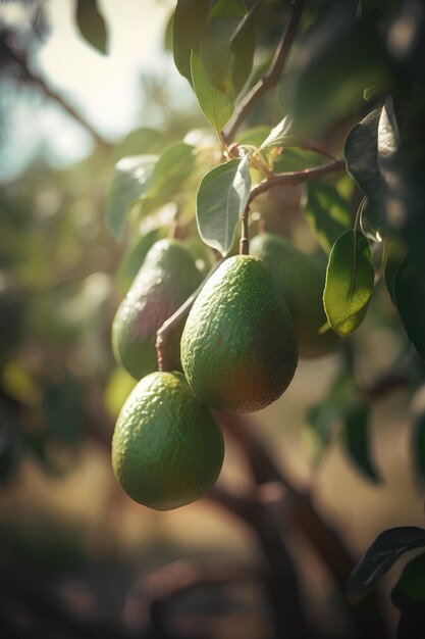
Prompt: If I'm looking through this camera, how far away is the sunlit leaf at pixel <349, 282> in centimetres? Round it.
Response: 59 cm

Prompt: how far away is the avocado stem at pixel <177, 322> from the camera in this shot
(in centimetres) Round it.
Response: 62 cm

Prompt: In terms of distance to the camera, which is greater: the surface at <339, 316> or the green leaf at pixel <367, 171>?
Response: the surface at <339, 316>

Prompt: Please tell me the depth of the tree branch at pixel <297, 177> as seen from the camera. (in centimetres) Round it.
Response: 61 cm

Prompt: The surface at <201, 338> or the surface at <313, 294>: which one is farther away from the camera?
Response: the surface at <313, 294>

